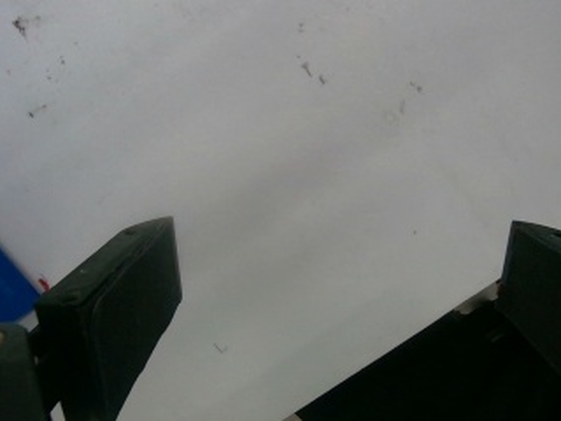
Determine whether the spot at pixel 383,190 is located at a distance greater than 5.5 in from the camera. Yes.
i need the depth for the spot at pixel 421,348 The spot at pixel 421,348 sits about 9.0 in away.
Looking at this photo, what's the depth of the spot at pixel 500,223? 8.5 in or so.
